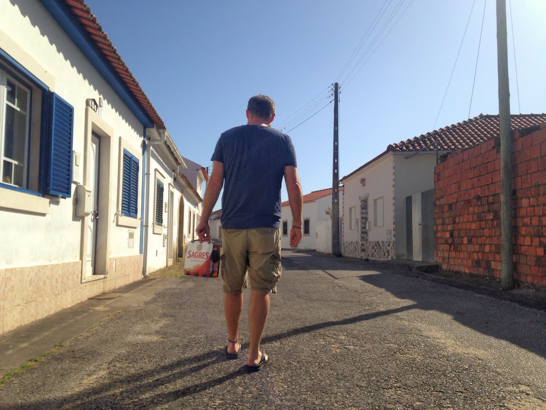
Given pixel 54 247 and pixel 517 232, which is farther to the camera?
pixel 517 232

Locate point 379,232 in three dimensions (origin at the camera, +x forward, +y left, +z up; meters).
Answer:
(18.72, -4.18, -1.06)

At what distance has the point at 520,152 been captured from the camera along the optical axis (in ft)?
24.5

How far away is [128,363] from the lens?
3.02m

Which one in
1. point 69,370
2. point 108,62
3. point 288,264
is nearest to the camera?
point 69,370

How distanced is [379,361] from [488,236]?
6.33 m

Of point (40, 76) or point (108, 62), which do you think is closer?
point (40, 76)

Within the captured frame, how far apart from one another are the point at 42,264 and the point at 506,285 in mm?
6535

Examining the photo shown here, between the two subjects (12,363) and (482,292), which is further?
(482,292)

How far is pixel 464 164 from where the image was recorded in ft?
31.9

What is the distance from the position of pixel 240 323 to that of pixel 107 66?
4.32 metres

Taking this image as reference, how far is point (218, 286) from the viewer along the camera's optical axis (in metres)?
7.55

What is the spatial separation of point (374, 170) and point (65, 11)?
53.0ft

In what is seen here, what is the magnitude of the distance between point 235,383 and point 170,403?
0.41 meters

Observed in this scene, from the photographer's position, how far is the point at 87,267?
637 centimetres

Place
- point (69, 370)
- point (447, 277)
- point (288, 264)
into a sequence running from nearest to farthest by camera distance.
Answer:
point (69, 370) → point (447, 277) → point (288, 264)

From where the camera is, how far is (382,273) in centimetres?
1038

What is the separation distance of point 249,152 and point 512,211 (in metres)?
6.04

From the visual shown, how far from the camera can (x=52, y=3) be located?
15.5 ft

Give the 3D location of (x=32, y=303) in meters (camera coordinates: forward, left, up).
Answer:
(4.27, 2.16, -0.89)

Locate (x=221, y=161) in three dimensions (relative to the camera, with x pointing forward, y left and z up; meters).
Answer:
(3.24, 0.35, 0.30)

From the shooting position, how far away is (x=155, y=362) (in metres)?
3.05

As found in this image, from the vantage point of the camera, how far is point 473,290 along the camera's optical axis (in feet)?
24.2
